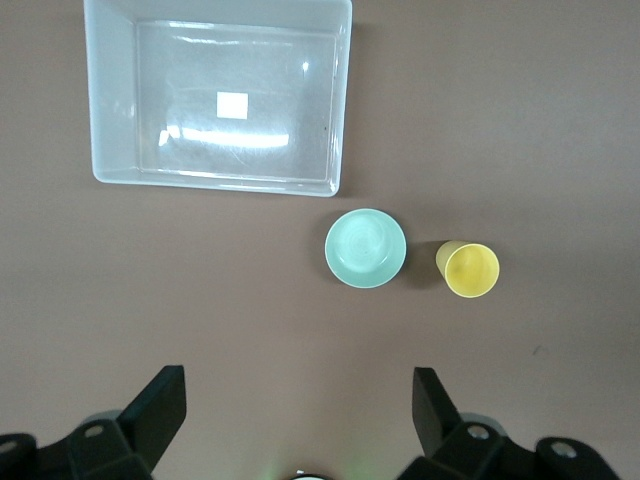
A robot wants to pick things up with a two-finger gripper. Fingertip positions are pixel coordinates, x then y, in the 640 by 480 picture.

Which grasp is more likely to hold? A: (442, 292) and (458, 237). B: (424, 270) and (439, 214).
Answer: A

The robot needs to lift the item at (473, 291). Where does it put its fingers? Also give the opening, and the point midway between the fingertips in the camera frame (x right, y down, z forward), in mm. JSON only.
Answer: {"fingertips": [[446, 290], [485, 241]], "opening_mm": 90, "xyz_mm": [209, 32, 566]}

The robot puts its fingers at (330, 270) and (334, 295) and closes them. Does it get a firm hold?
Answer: No

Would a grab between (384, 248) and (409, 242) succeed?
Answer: Yes

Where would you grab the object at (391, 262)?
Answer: [[385, 238], [405, 228]]

